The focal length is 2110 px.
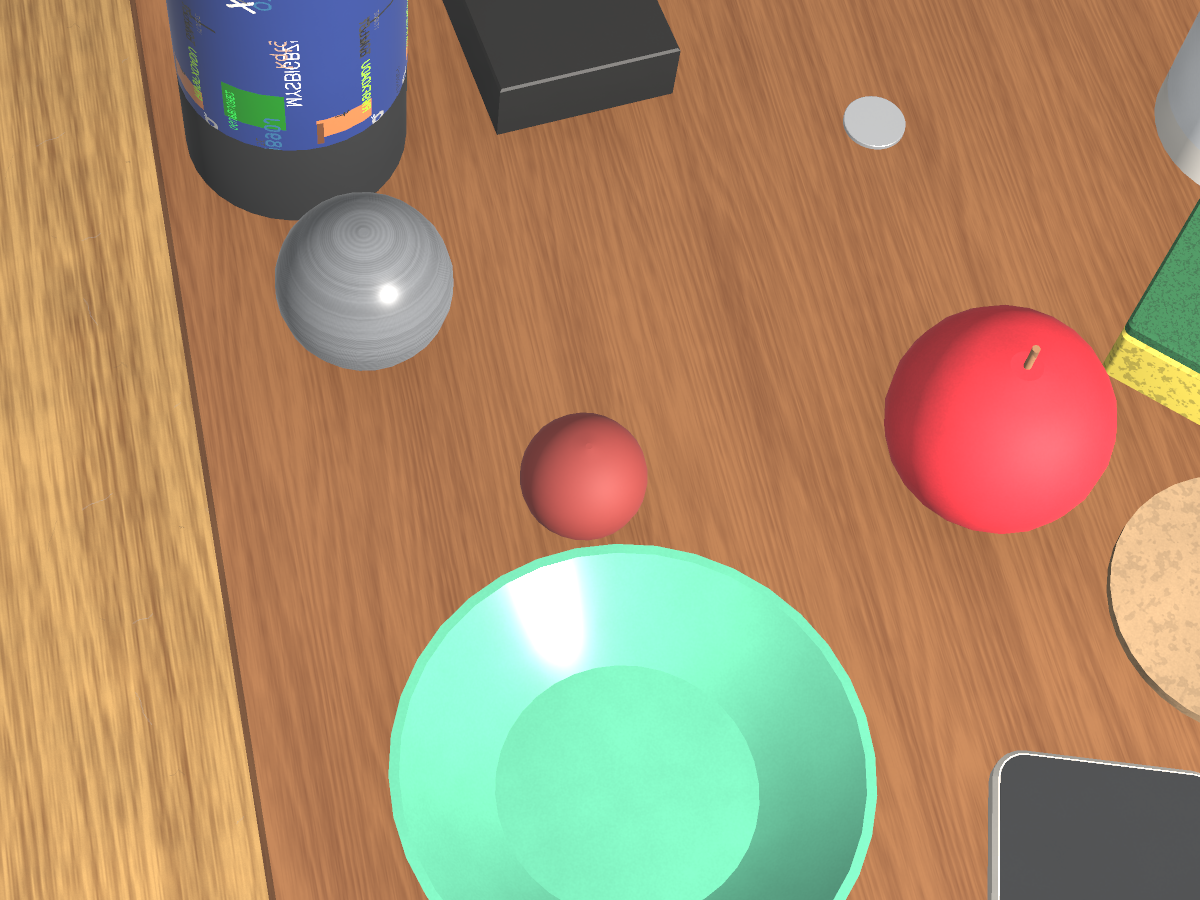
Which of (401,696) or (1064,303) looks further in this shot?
(1064,303)

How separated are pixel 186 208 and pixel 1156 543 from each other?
340 mm

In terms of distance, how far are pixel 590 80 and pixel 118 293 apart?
888 mm

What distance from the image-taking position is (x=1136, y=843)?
2.066ft

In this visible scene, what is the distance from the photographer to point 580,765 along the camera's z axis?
630 mm

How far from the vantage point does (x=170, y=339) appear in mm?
1533

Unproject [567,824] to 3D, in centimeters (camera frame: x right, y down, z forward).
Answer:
(-1.0, 11.0, 62.1)

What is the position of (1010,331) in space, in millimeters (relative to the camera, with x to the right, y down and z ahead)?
(125, -36, 644)

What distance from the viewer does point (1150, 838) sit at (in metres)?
0.63

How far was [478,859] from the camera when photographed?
23.92 inches

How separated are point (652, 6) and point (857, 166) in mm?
92

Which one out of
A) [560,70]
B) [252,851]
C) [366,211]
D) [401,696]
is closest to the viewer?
[401,696]

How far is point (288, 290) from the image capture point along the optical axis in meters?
0.66

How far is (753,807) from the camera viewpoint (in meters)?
0.63

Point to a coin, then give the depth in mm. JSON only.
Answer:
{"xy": [874, 122], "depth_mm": 756}

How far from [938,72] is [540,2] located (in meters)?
0.15

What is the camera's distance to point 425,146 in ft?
2.42

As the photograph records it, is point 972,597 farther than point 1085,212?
No
